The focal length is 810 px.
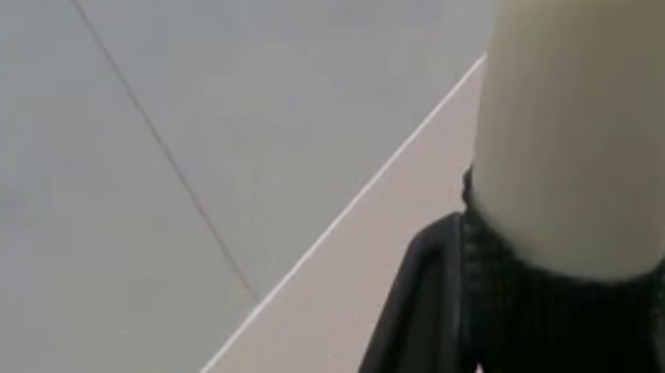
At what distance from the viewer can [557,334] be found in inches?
3.34

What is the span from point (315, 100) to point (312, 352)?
0.277 meters

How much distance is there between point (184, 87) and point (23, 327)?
235 millimetres

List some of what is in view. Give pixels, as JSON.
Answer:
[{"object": "cream handle", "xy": [599, 87]}]

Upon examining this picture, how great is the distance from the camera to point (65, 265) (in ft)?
2.021

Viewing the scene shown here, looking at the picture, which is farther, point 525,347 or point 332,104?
point 332,104

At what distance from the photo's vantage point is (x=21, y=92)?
0.609m

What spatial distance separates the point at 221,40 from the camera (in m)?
0.749

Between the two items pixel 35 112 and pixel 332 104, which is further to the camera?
pixel 332 104

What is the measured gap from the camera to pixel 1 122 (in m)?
0.596

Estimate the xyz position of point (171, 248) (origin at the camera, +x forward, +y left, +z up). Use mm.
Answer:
(686, 126, -53)

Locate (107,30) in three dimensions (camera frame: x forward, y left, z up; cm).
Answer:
(66.6, 16.3, 11.3)

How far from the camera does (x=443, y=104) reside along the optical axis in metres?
0.988

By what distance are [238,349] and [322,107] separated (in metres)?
0.262

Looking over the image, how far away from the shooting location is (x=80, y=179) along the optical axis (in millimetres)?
633

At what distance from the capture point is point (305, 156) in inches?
32.03

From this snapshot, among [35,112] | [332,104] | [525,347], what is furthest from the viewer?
[332,104]

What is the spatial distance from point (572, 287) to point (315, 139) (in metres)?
0.749
